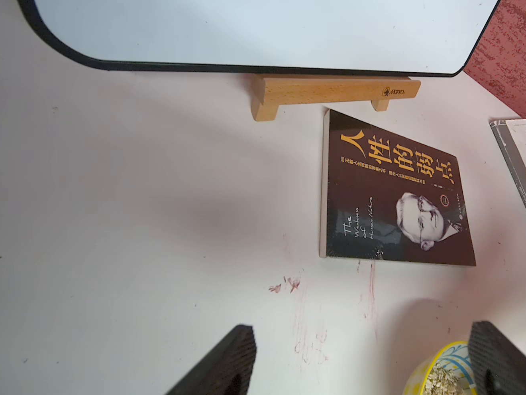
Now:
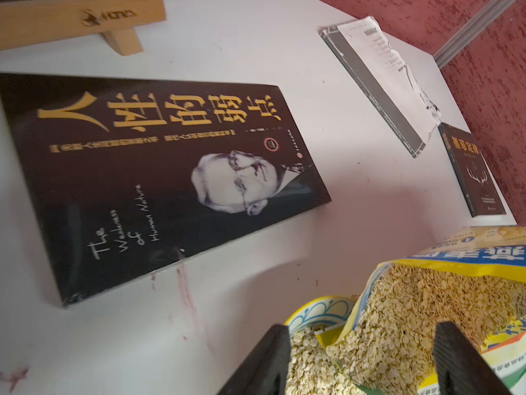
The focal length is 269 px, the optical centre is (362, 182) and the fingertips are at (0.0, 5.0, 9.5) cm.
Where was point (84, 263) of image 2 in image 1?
[338, 234]
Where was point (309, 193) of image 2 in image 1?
[461, 251]
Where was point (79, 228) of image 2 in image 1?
[341, 212]
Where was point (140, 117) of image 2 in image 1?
[380, 154]
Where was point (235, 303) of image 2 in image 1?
[398, 311]
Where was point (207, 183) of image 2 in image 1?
[403, 213]
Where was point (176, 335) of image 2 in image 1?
[361, 311]
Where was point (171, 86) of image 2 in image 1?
[398, 139]
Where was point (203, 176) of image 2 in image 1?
[402, 206]
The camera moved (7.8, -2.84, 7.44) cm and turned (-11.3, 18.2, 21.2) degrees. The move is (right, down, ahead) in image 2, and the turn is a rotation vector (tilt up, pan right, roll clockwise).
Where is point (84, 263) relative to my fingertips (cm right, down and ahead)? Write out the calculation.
In image 1: (338, 234)
Lens distortion: small
Corrected for the turn = (338, 234) rotated by (11.3, -18.2, -21.2) degrees = (262, 205)
Parallax in x = 262 - 84 = 178 px
Pixels from centre = 262 - 362 = -100 px
Depth = (focal length * move right - pixels from centre * move ahead) / parallax = (269 * 7.8 - (-100) * 7.44) / 178 = (2098.2 - (-744)) / 178 = 2842.2 / 178 = 16.0 cm
Right of the camera ≈ -16.6 cm
Down from the camera ≈ 4.5 cm
From the fingertips = (right, down, depth) - fingertips = (-16.6, 4.5, 16.0) - (0.0, 5.0, 9.5) = (-16.6, -0.5, 6.5) cm
Between the fingers? no
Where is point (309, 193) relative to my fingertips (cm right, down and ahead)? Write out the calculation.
In image 1: (461, 251)
Lens distortion: small
Corrected for the turn = (461, 251) rotated by (11.3, -18.2, -21.2) degrees = (379, 173)
Parallax in x = 379 - 309 = 70 px
Pixels from centre = 379 - 362 = 17 px
Depth = (focal length * move right - pixels from centre * move ahead) / parallax = (269 * 7.8 - 17 * 7.44) / 70 = (2098.2 - 126.48) / 70 = 1971.72 / 70 = 28.2 cm
Right of the camera = (x - centre x) * depth / focal length = (309 - 362) * 28.2 / 269 = -5.6 cm
Down from the camera = (y - centre y) * depth / focal length = (193 - 182) * 28.2 / 269 = 1.2 cm
From the fingertips = (right, down, depth) - fingertips = (-5.6, 1.2, 28.2) - (0.0, 5.0, 9.5) = (-5.6, -3.8, 18.7) cm
Between the fingers? no
